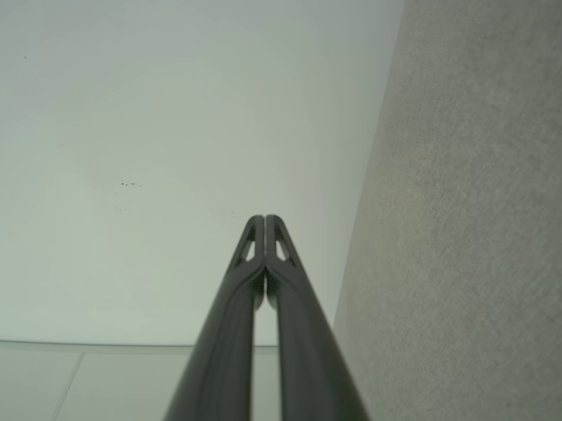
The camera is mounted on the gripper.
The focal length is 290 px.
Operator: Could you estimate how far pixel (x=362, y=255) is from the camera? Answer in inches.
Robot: 15.6
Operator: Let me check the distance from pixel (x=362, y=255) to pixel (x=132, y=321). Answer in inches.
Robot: 33.6
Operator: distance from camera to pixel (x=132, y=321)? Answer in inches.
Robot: 36.0
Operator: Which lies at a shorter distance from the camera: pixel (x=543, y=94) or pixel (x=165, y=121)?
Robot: pixel (x=543, y=94)
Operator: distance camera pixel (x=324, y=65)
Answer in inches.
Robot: 20.9
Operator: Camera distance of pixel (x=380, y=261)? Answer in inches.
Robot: 13.0
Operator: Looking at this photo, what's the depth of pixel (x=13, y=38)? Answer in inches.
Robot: 18.4
